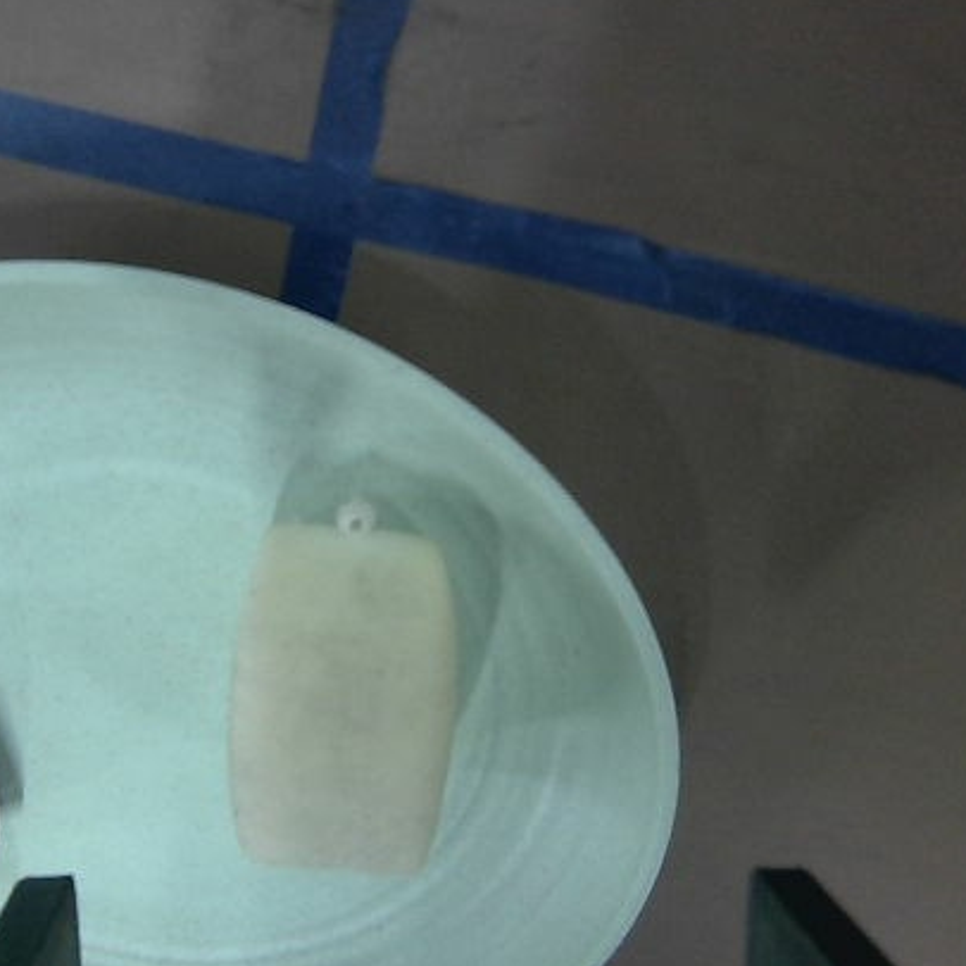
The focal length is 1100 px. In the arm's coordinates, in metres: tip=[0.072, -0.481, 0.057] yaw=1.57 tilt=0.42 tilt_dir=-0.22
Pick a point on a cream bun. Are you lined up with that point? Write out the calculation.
Cream bun: at (348, 693)
Where the gripper would land: (408, 808)
Error right in the image ≈ -0.010 m
Error up in the image ≈ 0.020 m
Image right, in the arm's axes = (cos(yaw), sin(yaw)) = (cos(1.57), sin(1.57)) = (0.001, 1.000)
Image up, in the arm's axes = (-sin(yaw), cos(yaw)) = (-1.000, 0.001)
Move = error right × image right + error up × image up = -0.010 × (0.001, 1.000) + 0.020 × (-1.000, 0.001) = (-0.020, -0.010) m
Goal = tip + move = (0.072, -0.481) + (-0.020, -0.010) = (0.052, -0.491) m
Length of the move = √((-0.020)² + (-0.010)²) = 0.022 m
Lined up (within 0.02 m)? 0.022 ≥ 0.02, so no
